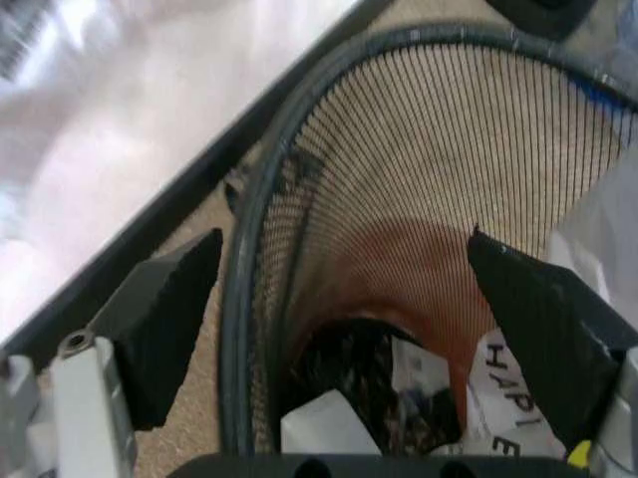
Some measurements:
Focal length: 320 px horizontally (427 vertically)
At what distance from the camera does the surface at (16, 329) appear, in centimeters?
That's 22.3 centimeters.
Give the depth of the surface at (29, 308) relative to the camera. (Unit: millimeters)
I'd say 224 millimeters.
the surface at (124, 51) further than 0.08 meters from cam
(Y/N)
Y
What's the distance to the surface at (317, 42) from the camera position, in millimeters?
Roughly 398 millimeters.
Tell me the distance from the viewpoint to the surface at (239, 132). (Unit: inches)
I'd estimate 13.7 inches.
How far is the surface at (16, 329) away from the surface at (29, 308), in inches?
The distance is about 0.5 inches.
